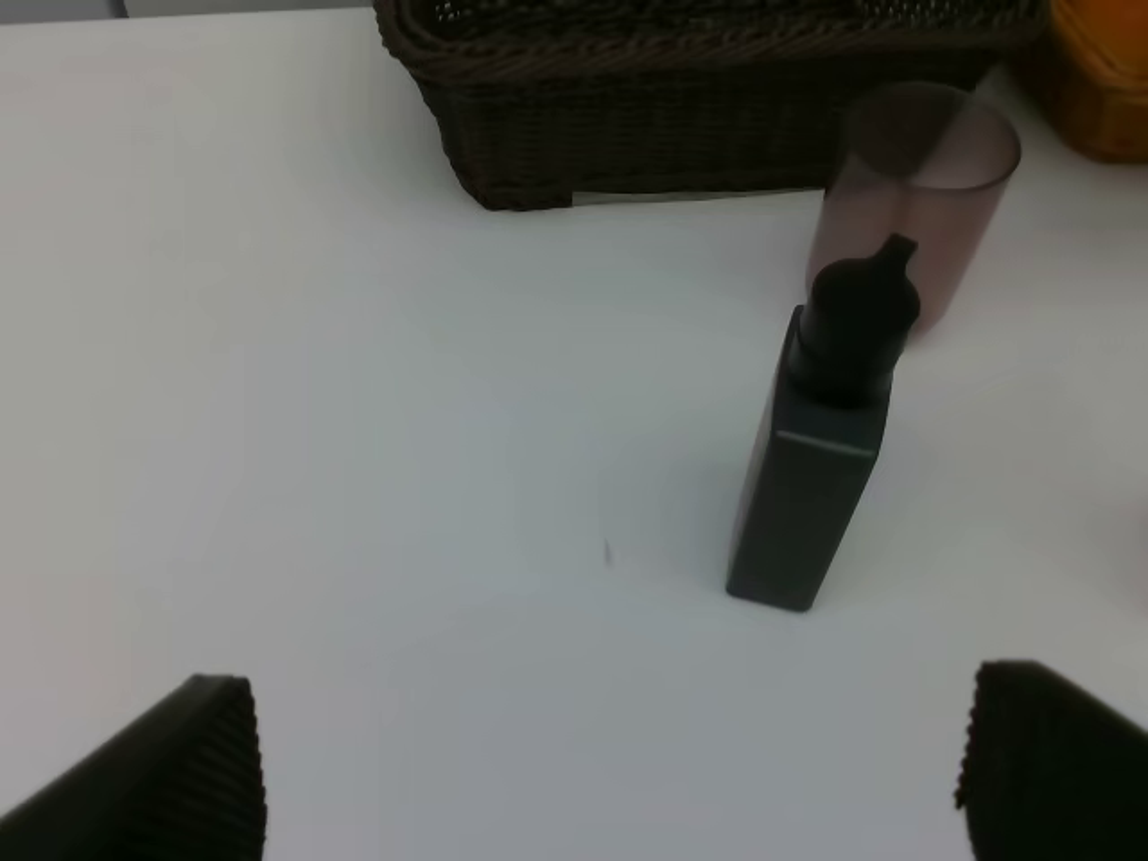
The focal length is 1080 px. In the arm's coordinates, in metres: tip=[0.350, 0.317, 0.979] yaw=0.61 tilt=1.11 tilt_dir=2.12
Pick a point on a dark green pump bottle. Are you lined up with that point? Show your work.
Dark green pump bottle: pixel (818, 467)
Spot straight below the gripper: below the picture
Gap right in the picture ≈ 0.086 m
Gap up in the picture ≈ 0.151 m
Picture right, in the arm's axes = (cos(yaw), sin(yaw)) = (cos(0.61), sin(0.61)) = (0.820, 0.573)
Picture up, in the arm's axes = (-sin(yaw), cos(yaw)) = (-0.573, 0.820)
Move = gap right · picture right + gap up · picture up = 0.086 · (0.820, 0.573) + 0.151 · (-0.573, 0.820) = (-0.016, 0.173) m
New position = tip + move = (0.350, 0.317) + (-0.016, 0.173) = (0.334, 0.490) m
Distance to move = √((-0.016)² + 0.173²) = 0.174 m
Lined up (within 0.02 m)? 0.174 ≥ 0.02, so no
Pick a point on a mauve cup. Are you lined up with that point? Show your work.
Mauve cup: pixel (915, 198)
Spot straight below the gripper: below the picture
Gap right in the picture ≈ 0.143 m
Gap up in the picture ≈ 0.285 m
Picture right, in the arm's axes = (cos(yaw), sin(yaw)) = (cos(0.61), sin(0.61)) = (0.820, 0.573)
Picture up, in the arm's axes = (-sin(yaw), cos(yaw)) = (-0.573, 0.820)
Move = gap right · picture right + gap up · picture up = 0.143 · (0.820, 0.573) + 0.285 · (-0.573, 0.820) = (-0.046, 0.316) m
New position = tip + move = (0.350, 0.317) + (-0.046, 0.316) = (0.304, 0.633) m
Distance to move = √((-0.046)² + 0.316²) = 0.319 m
Lined up (within 0.02 m)? 0.319 ≥ 0.02, so no
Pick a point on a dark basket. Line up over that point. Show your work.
Dark basket: pixel (716, 106)
Spot straight below the gripper: below the picture
Gap right in the picture ≈ 0.077 m
Gap up in the picture ≈ 0.366 m
Picture right, in the arm's axes = (cos(yaw), sin(yaw)) = (cos(0.61), sin(0.61)) = (0.820, 0.573)
Picture up, in the arm's axes = (-sin(yaw), cos(yaw)) = (-0.573, 0.820)
Move = gap right · picture right + gap up · picture up = 0.077 · (0.820, 0.573) + 0.366 · (-0.573, 0.820) = (-0.147, 0.344) m
New position = tip + move = (0.350, 0.317) + (-0.147, 0.344) = (0.203, 0.661) m
Distance to move = √((-0.147)² + 0.344²) = 0.374 m
Lined up before moving (within 0.02 m)? 0.374 ≥ 0.02, so no
